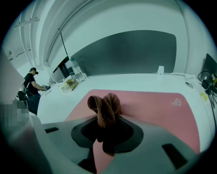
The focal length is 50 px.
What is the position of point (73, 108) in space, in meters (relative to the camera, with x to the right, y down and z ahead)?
(-0.149, 0.091, 0.189)

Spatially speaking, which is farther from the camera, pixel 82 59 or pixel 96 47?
pixel 82 59

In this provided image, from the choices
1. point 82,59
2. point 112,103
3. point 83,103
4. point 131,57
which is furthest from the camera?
point 82,59

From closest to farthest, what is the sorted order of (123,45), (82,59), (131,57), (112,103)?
(112,103) < (123,45) < (131,57) < (82,59)

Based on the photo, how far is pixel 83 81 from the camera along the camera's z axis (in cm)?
42.5

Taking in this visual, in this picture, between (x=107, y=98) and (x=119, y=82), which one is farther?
(x=119, y=82)

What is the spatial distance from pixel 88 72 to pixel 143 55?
43.1cm

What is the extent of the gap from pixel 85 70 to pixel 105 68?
0.206 metres

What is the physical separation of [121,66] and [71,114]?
14.49 inches

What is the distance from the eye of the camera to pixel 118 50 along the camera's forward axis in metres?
0.253

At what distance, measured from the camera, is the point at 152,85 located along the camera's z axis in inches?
7.31

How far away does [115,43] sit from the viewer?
232 mm

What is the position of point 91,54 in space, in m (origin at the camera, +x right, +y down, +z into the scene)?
(-0.118, -0.239, 0.317)

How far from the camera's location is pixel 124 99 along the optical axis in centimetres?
17.3

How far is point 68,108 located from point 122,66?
1.265ft

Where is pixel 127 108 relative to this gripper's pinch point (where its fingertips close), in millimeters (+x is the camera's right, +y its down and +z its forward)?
(64, 10, 35)

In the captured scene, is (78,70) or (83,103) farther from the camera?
(78,70)

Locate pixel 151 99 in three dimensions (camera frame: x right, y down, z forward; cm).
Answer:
(14.5, 3.8, 13.9)

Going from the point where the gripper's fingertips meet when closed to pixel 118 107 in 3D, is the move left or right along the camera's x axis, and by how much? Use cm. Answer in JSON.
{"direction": "right", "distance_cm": 2.8}

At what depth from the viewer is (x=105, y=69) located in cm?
36.7

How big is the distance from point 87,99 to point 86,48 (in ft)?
1.132

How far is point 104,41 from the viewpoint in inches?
9.51

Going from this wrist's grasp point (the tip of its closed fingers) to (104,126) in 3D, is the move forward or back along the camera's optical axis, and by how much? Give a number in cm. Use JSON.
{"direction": "back", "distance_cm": 3.1}

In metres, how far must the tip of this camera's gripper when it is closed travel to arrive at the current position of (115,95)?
0.042

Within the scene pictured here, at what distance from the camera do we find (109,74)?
1.251 ft

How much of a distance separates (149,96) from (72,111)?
303mm

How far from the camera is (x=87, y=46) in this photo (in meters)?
0.289
